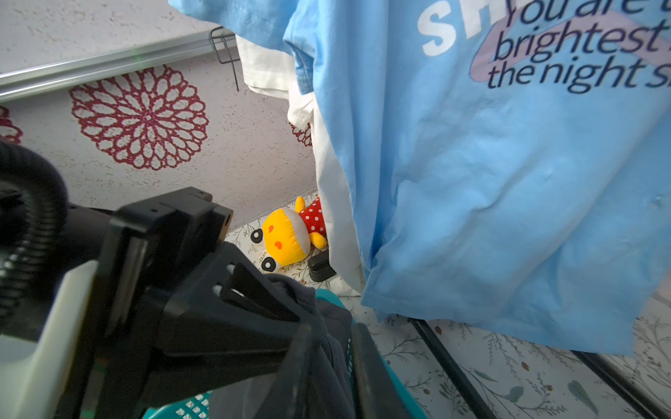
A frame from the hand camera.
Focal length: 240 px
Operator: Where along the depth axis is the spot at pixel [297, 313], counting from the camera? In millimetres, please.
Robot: Around 139mm.
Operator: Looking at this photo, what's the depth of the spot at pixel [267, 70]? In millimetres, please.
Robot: Around 319mm.
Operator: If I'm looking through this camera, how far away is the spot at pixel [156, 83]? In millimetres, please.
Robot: Around 438mm.
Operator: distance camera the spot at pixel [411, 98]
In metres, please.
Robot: Around 0.218m.
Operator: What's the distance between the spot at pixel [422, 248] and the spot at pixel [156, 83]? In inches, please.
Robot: Around 21.1in.
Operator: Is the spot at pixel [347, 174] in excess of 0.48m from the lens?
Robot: No.
